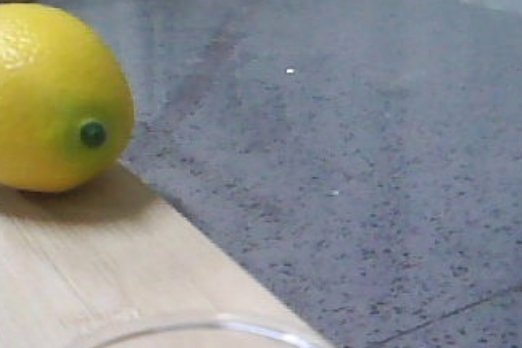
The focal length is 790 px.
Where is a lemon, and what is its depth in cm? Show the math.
Location: (26, 89)
Edge pixels: (29, 4), (29, 189)
Size in pixels = 189 - 4 = 185 px
Actual size ≈ 6.4 cm
Distance = focal length * actual size / size in pixels = 790 * 6.4 / 185 = 27.3 cm
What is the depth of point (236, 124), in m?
0.403
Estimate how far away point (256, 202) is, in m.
0.324
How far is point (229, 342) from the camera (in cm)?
16.8
